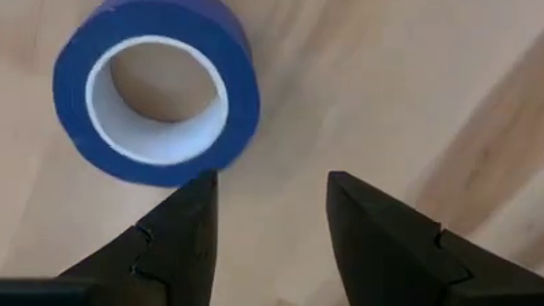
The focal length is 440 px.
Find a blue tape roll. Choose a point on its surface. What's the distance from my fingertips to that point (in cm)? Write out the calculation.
Where the fingertips would meet: at (275, 199), depth ~ 11.0 cm
Blue tape roll: at (152, 152), depth ~ 13.9 cm
Ahead = object depth - fingertip depth = 13.9 - 11.0 = 2.9 cm
Right of the fingertips ~ -3.6 cm
Down from the fingertips ~ -1.0 cm
Straight-line distance = sqrt(ahead**2 + right**2 + down**2) = sqrt(2.9**2 + (-3.6)**2 + (-1.0)**2) = 4.7 cm
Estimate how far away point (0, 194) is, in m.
0.17
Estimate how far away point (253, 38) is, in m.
0.14
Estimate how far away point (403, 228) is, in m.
0.07
